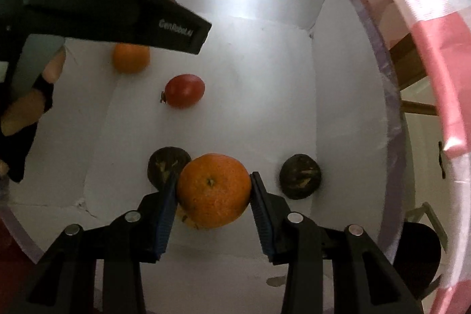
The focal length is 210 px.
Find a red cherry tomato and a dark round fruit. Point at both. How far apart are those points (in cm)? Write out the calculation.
Red cherry tomato: at (184, 89), depth ≈ 19.1 cm
Dark round fruit: at (300, 171), depth ≈ 16.9 cm
Gap across the image ≈ 12.8 cm
Depth gap = 19.1 - 16.9 = 2.2 cm
Distance = √(gap across the image² + depth gap²) = √(12.8² + 2.2²) = 13.0 cm
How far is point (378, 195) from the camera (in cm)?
8.9
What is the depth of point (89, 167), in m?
0.19
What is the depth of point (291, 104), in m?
0.21
